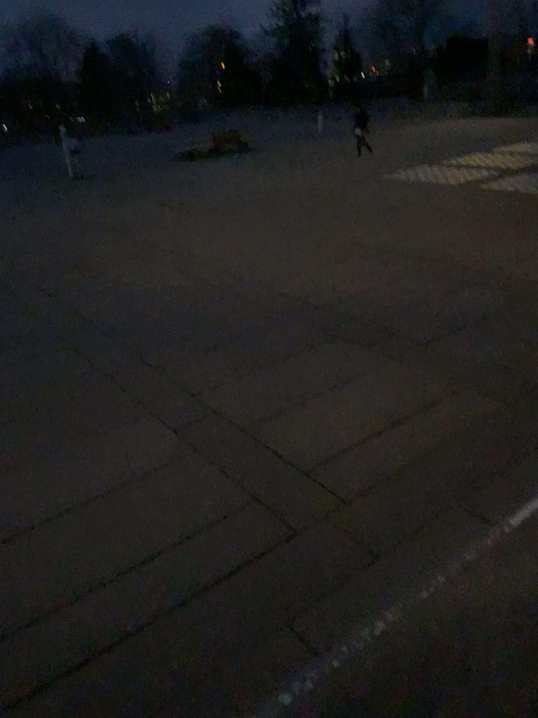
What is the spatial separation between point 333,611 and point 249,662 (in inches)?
19.0

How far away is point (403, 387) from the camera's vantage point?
4914 millimetres

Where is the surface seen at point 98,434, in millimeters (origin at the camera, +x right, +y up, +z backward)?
(-1325, -652, -4660)

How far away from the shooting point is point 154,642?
9.46 ft

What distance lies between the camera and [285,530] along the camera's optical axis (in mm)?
3555

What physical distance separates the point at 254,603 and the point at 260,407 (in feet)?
6.30

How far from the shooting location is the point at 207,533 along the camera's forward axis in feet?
11.7

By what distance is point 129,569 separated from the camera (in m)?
3.34

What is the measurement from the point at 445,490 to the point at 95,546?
216cm

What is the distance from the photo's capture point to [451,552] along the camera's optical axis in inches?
126

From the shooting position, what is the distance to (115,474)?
4176mm

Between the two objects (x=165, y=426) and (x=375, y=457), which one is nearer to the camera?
(x=375, y=457)

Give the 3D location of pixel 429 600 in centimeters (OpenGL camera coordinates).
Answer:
(76, -117, -280)

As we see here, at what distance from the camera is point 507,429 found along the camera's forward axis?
4.32 metres

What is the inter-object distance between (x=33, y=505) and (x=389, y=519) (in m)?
2.31

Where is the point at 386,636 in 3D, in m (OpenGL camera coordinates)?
(0.52, -1.25, -2.62)

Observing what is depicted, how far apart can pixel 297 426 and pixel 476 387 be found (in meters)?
1.56

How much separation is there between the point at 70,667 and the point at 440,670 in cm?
167

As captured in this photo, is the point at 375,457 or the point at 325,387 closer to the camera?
the point at 375,457

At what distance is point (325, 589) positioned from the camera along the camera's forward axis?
310 centimetres
